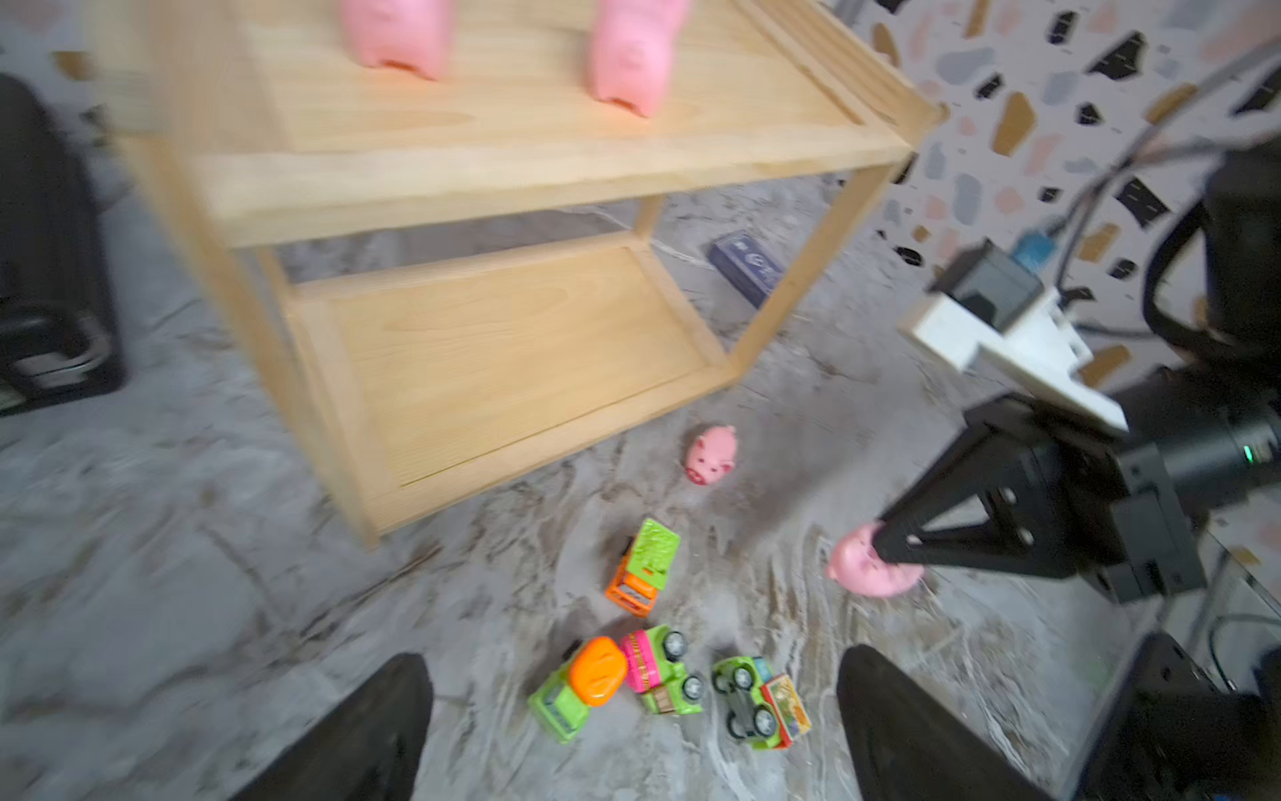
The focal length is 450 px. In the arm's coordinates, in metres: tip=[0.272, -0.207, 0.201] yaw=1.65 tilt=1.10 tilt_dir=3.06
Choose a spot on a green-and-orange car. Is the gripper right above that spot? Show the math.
Green-and-orange car: pixel (638, 582)
Going straight down, the gripper lands at: (529, 719)
Gap right in the picture ≈ 0.052 m
Gap up in the picture ≈ 0.064 m
Picture right, in the arm's axes = (cos(yaw), sin(yaw)) = (cos(1.65), sin(1.65)) = (-0.079, 0.997)
Picture up, in the arm's axes = (-sin(yaw), cos(yaw)) = (-0.997, -0.079)
Move = gap right * picture right + gap up * picture up = 0.052 * (-0.079, 0.997) + 0.064 * (-0.997, -0.079) = (-0.068, 0.047) m
New position = tip + move = (0.272, -0.207) + (-0.068, 0.047) = (0.204, -0.160) m
Length of the move = sqrt((-0.068)^2 + 0.047^2) = 0.083 m
Lined up (within 0.02 m)? 0.083 >= 0.02, so no
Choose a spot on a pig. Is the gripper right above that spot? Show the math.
Pig: pixel (709, 460)
Going straight down, the gripper lands at: (529, 719)
Gap right in the picture ≈ 0.109 m
Gap up in the picture ≈ 0.152 m
Picture right, in the arm's axes = (cos(yaw), sin(yaw)) = (cos(1.65), sin(1.65)) = (-0.079, 0.997)
Picture up, in the arm's axes = (-sin(yaw), cos(yaw)) = (-0.997, -0.079)
Move = gap right * picture right + gap up * picture up = 0.109 * (-0.079, 0.997) + 0.152 * (-0.997, -0.079) = (-0.160, 0.097) m
New position = tip + move = (0.272, -0.207) + (-0.160, 0.097) = (0.112, -0.110) m
Length of the move = sqrt((-0.160)^2 + 0.097^2) = 0.187 m
Lined up (within 0.02 m)? 0.187 >= 0.02, so no
